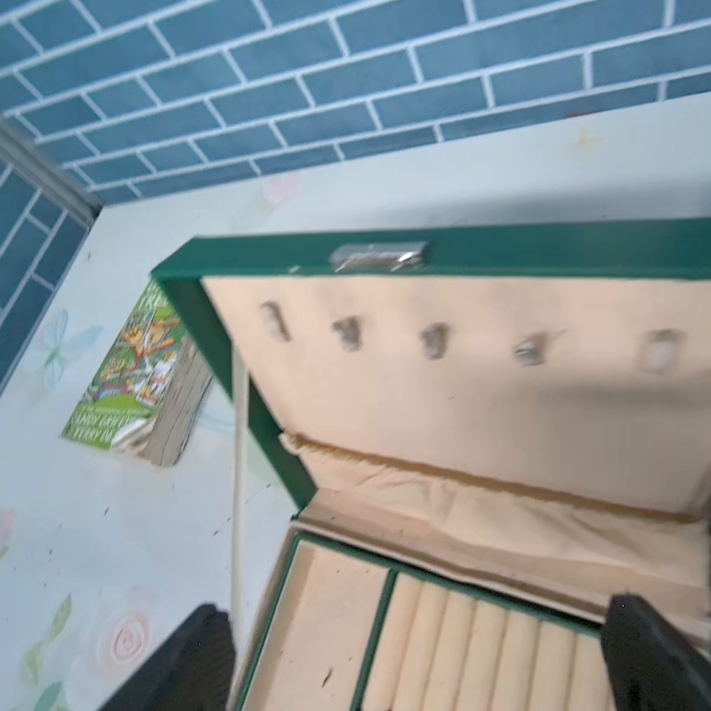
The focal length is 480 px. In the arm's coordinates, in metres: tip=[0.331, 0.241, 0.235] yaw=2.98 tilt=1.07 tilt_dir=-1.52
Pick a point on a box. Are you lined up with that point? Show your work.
Box: at (522, 394)
Spot straight below the gripper: (535, 653)
Error right in the image ≈ 0.018 m, after correcting for the viewing angle (in raw pixels, the point is left of the landing spot)
Error up in the image ≈ 0.084 m
Image right, in the arm's axes = (cos(yaw), sin(yaw)) = (cos(2.98), sin(2.98)) = (-0.987, 0.161)
Image up, in the arm's axes = (-sin(yaw), cos(yaw)) = (-0.161, -0.987)
Move = error right × image right + error up × image up = 0.018 × (-0.987, 0.161) + 0.084 × (-0.161, -0.987) = (-0.031, -0.080) m
Target = tip + move = (0.331, 0.241) + (-0.031, -0.080) = (0.300, 0.161) m
Distance to move = √((-0.031)² + (-0.080)²) = 0.086 m
Lined up (within 0.02 m)? 0.086 ≥ 0.02, so no
